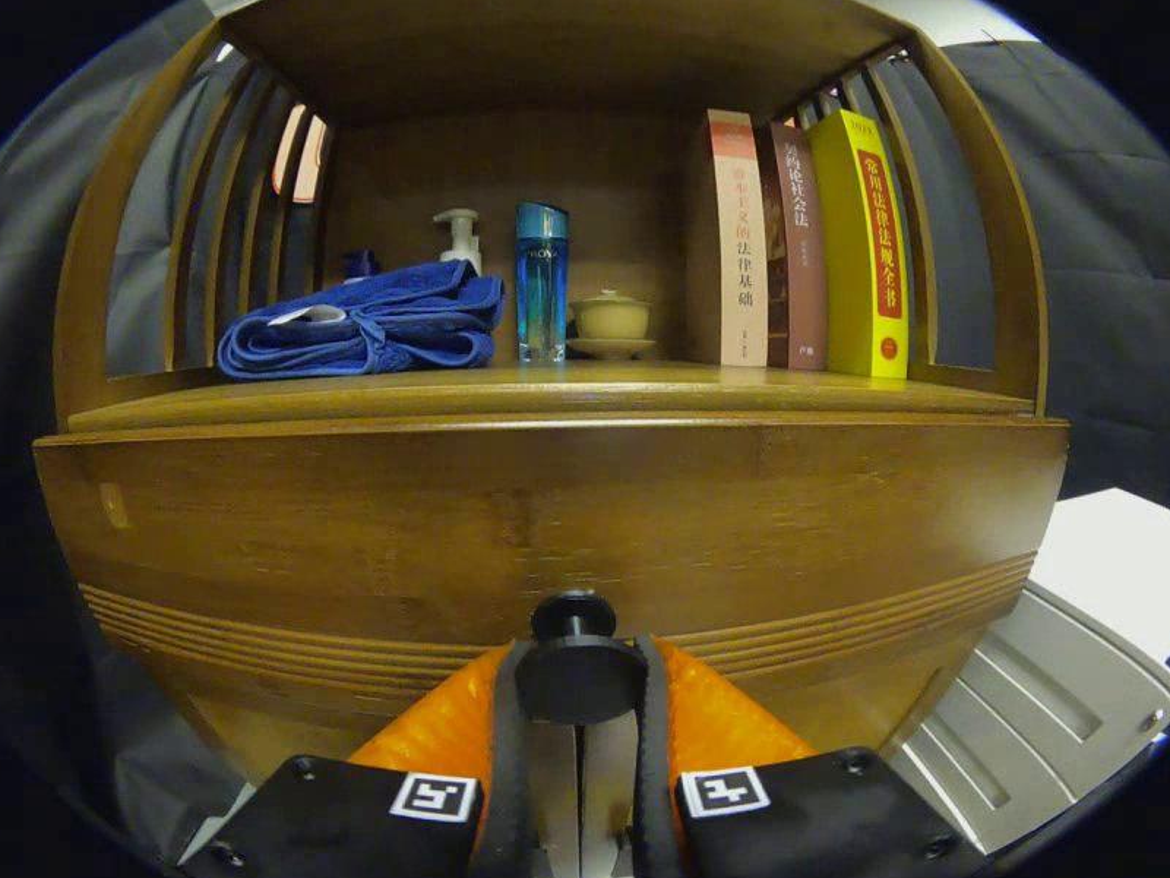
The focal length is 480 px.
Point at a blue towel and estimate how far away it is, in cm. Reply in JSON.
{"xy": [402, 321], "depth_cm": 27.7}
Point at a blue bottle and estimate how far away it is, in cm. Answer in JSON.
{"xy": [538, 218], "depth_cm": 44.3}
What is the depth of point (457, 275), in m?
0.334
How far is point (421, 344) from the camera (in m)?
0.293
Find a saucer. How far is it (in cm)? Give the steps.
Position in the image: (603, 346)
Edge pixels: (571, 348), (651, 348)
Size in pixels = 651 - 571 = 80 px
Real size ~ 8.4 cm
Depth = focal length * real size / size in pixels = 480 * 8.4 / 80 = 50.4 cm
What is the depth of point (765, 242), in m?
0.393
